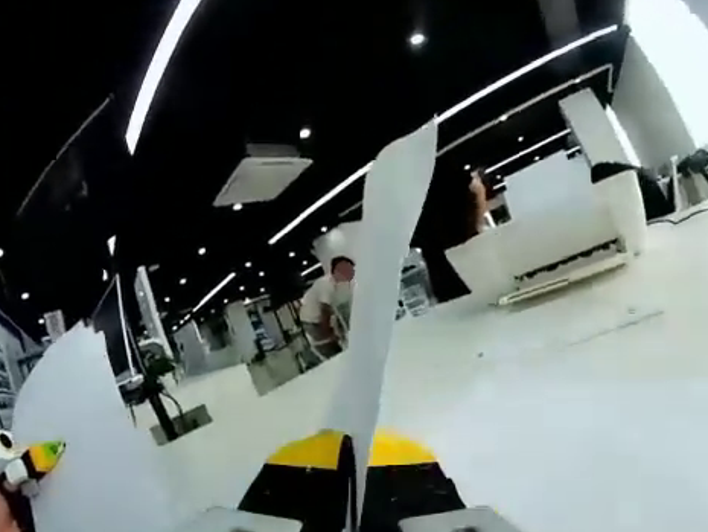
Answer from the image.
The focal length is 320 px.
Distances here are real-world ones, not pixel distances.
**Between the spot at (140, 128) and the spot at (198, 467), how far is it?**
2.27m

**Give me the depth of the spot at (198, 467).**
0.32m

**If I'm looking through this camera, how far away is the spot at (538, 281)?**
0.56m

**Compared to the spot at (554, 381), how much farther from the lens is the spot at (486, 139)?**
4.74m

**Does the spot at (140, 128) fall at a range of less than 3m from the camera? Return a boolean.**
true

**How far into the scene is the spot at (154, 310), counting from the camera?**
2.89m

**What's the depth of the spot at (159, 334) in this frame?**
2.83m

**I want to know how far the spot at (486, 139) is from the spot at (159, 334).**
5.61m

